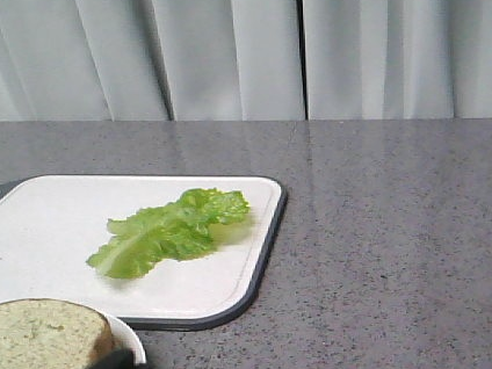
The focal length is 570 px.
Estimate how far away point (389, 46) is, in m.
0.736
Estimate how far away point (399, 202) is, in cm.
58.9
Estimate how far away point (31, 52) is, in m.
0.779
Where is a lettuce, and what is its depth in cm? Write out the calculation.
Position in the image: (168, 231)
Edges: (89, 263), (247, 204)
Apparent size = √((247 - 89)² + (263 - 204)²) = 169 px
True size ≈ 14.9 cm
Depth = focal length × true size / apparent size = 570 × 14.9 / 169 = 50.3 cm
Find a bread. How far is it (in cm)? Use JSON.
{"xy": [17, 353], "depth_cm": 33.5}
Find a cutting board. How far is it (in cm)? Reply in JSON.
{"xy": [23, 244], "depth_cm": 54.3}
